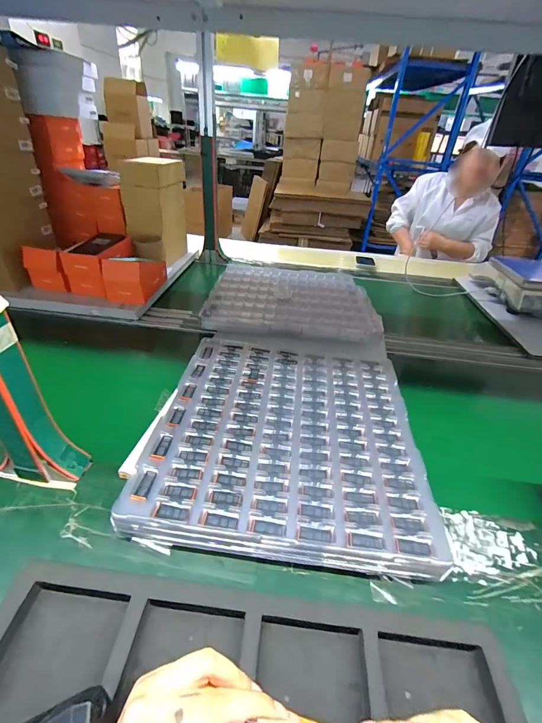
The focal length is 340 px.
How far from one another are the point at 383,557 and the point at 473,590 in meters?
0.129

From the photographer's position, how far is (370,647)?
323mm

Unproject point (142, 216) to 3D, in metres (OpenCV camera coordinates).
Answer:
(-0.387, -0.439, 1.015)

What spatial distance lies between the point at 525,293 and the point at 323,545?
3.158 ft

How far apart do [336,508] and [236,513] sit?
4.82 inches

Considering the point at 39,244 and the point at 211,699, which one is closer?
the point at 211,699

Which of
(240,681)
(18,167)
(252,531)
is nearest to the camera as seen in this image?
(240,681)

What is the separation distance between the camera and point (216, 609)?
13.52 inches

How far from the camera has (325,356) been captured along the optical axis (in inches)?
26.85

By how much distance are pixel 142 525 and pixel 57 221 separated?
39.35 inches

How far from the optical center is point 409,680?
1.053ft

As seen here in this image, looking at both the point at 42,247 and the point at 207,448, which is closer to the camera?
the point at 207,448

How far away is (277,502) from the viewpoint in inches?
16.48

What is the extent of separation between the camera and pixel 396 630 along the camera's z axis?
334 millimetres

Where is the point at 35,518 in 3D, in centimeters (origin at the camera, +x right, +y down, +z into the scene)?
(-30.0, 20.0, 42.7)

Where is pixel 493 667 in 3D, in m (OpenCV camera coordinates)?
(0.210, 0.289, 0.317)

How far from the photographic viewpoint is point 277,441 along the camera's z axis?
499mm

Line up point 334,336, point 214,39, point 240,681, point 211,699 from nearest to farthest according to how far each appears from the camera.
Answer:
point 211,699
point 240,681
point 334,336
point 214,39

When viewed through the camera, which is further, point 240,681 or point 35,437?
point 35,437

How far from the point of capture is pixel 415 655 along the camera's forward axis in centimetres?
33.7

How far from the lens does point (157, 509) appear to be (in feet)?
1.302

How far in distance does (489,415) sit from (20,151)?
5.133 ft

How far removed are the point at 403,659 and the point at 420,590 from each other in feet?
0.271
